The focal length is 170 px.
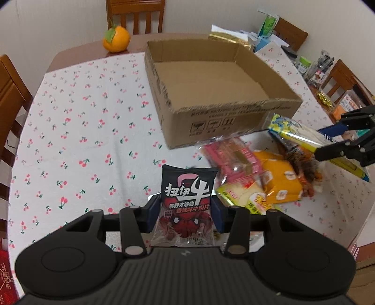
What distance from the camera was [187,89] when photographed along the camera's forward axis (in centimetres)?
31.9

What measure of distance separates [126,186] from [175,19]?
1.296m

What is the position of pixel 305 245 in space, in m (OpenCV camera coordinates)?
(0.050, 0.037, 0.053)

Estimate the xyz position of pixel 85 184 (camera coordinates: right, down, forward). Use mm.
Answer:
(-138, 37, 210)

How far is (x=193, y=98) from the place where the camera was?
0.305 meters

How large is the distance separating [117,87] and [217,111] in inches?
8.89

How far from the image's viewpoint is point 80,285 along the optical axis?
0.036m

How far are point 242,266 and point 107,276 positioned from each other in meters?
0.045

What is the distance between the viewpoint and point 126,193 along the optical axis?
0.213 metres

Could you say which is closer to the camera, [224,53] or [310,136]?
[310,136]

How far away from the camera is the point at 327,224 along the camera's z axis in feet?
0.724

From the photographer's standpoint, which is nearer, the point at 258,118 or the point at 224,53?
the point at 258,118

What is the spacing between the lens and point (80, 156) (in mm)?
230

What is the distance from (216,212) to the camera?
117 millimetres

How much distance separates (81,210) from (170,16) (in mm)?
1319

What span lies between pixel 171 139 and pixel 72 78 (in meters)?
0.319

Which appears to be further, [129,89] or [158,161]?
[129,89]

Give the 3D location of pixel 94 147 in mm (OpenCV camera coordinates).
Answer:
(-139, -16, 242)

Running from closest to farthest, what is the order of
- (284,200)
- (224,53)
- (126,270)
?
(126,270), (284,200), (224,53)

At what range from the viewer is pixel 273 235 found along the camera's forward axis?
0.067 m

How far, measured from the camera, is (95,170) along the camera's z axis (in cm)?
22.2

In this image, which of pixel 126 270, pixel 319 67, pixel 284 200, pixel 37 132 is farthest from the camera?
pixel 319 67

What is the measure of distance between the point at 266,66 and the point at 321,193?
293mm
